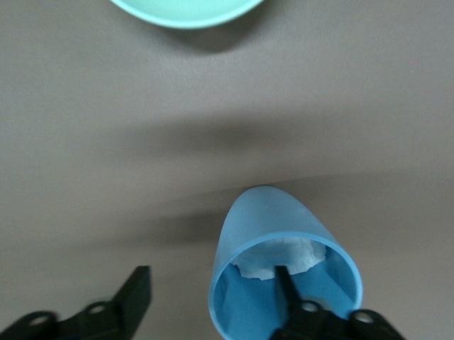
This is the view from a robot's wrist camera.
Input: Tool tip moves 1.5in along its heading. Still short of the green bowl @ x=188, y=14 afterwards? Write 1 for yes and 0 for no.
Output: 0
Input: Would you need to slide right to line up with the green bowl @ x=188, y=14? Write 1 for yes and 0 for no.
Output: 0
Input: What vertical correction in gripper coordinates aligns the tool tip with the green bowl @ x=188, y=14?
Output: up 6.4in
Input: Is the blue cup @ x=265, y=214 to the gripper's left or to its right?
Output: right
